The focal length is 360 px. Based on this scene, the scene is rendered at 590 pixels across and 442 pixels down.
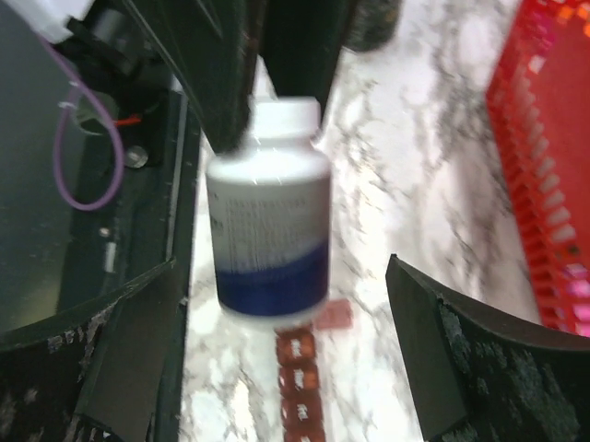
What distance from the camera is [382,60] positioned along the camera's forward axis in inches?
18.28

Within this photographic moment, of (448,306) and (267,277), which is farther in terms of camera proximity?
(267,277)

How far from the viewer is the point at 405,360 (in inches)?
5.05

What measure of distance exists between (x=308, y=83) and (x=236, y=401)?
0.338 metres

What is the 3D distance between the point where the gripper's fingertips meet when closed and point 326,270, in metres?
0.019

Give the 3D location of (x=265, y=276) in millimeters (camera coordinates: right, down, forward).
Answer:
(-12, 20, 134)

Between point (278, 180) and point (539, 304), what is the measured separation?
339 millimetres

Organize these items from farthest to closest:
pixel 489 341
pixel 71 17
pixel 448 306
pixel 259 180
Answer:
pixel 71 17, pixel 259 180, pixel 448 306, pixel 489 341

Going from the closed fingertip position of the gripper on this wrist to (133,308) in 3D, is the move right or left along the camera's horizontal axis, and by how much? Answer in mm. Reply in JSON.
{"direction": "left", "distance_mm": 42}

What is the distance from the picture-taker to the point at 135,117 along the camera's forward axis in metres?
0.474

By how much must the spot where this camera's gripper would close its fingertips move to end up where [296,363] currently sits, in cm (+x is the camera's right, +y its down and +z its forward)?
(0.5, 11.8, 20.4)

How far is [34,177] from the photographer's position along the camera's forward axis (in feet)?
1.549

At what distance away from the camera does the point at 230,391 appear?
374 mm

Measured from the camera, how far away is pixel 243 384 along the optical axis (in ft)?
1.230

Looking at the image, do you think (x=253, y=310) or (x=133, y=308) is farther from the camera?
(x=253, y=310)

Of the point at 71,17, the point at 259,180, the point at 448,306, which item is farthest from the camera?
the point at 71,17

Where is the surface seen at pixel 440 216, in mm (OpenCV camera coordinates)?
(158, -7, 400)

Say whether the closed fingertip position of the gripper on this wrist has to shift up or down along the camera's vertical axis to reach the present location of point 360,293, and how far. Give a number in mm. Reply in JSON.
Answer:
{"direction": "down", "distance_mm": 56}

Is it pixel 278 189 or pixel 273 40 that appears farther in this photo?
pixel 273 40

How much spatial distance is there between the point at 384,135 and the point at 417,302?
1.157ft

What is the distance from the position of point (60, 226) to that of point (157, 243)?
0.131 metres

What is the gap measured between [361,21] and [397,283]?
38.1 cm

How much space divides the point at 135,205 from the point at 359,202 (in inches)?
10.69

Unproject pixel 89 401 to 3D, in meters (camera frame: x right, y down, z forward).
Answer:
(-0.049, 0.042, 0.084)

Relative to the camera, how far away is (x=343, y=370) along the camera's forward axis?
36.8 centimetres

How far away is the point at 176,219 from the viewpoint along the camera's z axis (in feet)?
1.437

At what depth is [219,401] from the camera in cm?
37.3
